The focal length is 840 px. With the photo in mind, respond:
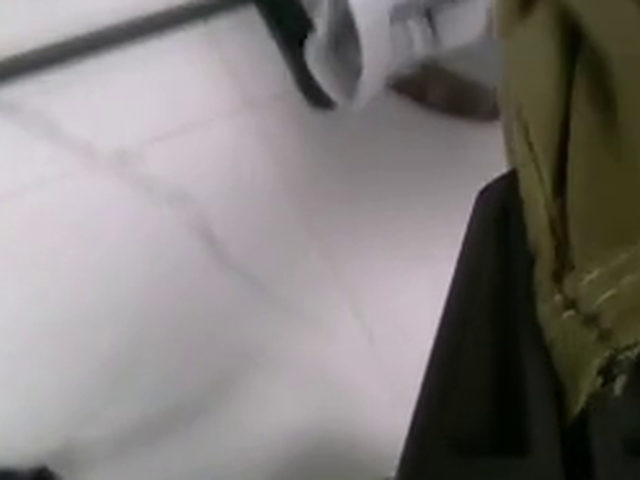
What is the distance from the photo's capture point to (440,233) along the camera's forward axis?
2.717 ft

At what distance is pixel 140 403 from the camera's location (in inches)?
29.63

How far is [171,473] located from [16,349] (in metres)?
0.167

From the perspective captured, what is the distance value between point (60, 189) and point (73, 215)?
27 millimetres

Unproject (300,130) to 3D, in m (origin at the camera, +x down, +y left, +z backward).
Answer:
(-0.109, 0.015, -0.845)

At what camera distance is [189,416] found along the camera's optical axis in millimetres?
753

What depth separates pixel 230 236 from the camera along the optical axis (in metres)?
0.804

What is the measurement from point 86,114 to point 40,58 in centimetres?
6.9

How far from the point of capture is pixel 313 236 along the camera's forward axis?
2.669 feet

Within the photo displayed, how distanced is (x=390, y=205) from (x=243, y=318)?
0.594 ft

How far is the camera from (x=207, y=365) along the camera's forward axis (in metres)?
0.767

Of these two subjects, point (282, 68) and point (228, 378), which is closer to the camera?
point (228, 378)

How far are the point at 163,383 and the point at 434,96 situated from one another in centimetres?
37.1

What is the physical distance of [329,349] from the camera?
0.783 m

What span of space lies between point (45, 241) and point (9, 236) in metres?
0.029

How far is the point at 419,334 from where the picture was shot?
0.790 meters

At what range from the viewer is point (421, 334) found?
0.789m

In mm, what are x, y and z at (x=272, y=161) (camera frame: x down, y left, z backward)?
(-77, 42, -831)

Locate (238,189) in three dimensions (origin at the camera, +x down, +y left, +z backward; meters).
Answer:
(-0.048, 0.073, -0.818)
